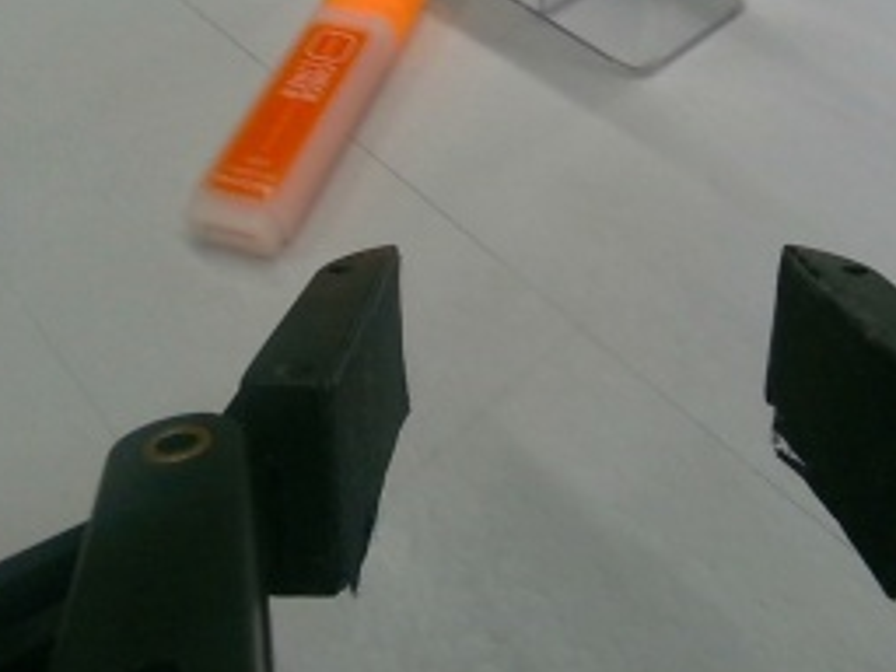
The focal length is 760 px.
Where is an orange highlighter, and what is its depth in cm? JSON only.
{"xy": [267, 176], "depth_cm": 18.7}
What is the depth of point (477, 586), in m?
0.147
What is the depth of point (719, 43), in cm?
24.4
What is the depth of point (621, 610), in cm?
14.4
